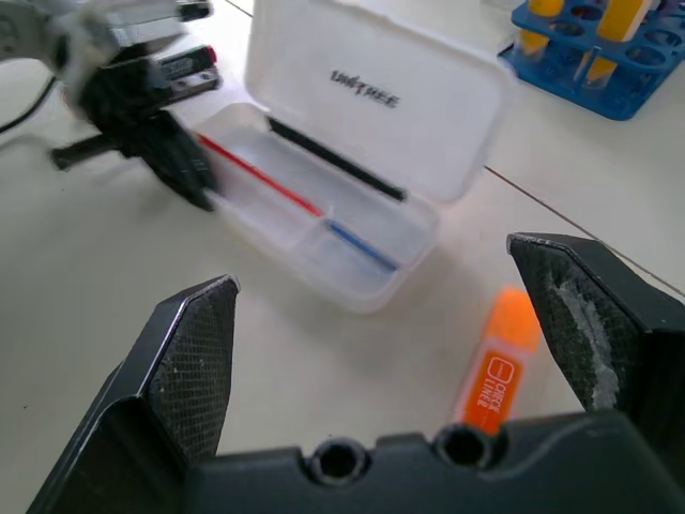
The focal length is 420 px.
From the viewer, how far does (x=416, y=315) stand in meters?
0.251

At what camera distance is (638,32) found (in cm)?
33.2

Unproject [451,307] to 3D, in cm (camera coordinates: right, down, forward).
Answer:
(6.9, 3.1, 25.6)

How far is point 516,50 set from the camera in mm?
378

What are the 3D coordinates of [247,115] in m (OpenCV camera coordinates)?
(-0.074, -0.118, 0.351)

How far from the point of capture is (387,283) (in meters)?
0.259

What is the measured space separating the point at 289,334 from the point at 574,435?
7.83 inches

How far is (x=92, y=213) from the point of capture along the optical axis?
272 mm

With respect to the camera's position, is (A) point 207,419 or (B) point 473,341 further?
(B) point 473,341

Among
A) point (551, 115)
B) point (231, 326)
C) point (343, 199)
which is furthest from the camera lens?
point (551, 115)

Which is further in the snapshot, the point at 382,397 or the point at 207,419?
the point at 382,397

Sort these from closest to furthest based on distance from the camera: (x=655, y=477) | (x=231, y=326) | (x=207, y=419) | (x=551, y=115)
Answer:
(x=655, y=477) → (x=207, y=419) → (x=231, y=326) → (x=551, y=115)

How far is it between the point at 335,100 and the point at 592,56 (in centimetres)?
21.3

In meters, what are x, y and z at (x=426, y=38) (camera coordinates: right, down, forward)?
(0.051, -0.125, 0.239)

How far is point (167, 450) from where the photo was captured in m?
0.065

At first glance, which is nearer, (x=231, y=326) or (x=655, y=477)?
(x=655, y=477)

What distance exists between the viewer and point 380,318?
248 mm

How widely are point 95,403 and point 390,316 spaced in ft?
0.654

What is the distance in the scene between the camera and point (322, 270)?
260 millimetres

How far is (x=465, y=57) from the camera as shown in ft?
0.754

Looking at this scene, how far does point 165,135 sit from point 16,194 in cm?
10.5

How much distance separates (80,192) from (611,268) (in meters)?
0.307

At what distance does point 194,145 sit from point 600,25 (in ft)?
1.074
